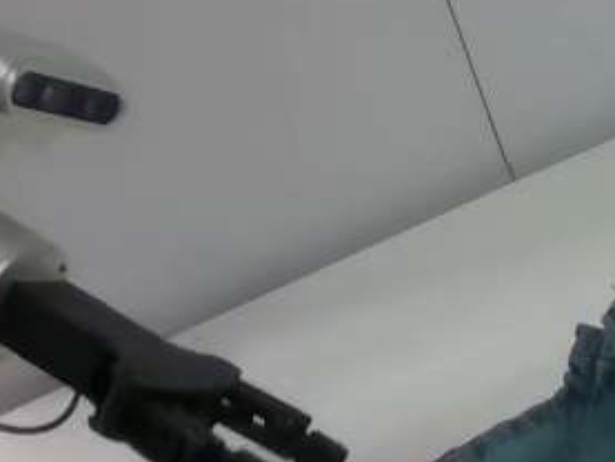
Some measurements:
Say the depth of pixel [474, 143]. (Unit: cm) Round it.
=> Roughly 93 centimetres.
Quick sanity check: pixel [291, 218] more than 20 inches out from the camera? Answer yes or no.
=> Yes.
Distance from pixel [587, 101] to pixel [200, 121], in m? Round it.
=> Roughly 0.27 metres.
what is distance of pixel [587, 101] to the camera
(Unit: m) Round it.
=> Roughly 0.94 metres.
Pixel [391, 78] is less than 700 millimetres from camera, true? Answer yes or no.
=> No.
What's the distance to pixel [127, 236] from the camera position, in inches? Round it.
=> Roughly 36 inches.
